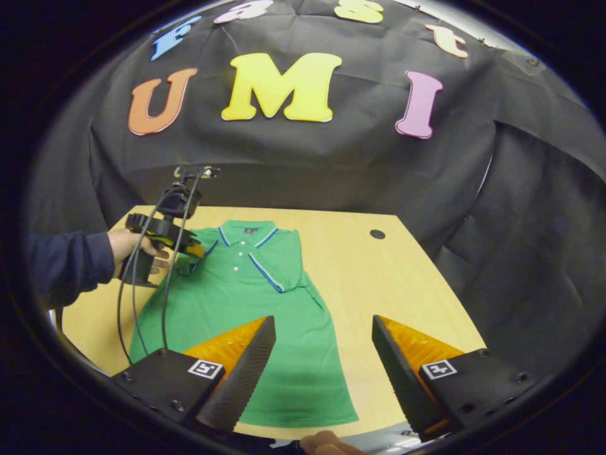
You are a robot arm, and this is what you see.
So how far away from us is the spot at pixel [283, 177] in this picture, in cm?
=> Approximately 67.1 cm
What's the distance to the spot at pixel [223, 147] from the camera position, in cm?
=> Approximately 59.4 cm
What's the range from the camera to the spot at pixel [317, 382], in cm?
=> Approximately 23.0 cm
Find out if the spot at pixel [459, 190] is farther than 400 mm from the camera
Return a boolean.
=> True
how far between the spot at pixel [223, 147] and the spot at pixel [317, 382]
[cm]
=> Approximately 74.2 cm
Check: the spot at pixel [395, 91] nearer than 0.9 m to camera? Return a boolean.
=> True
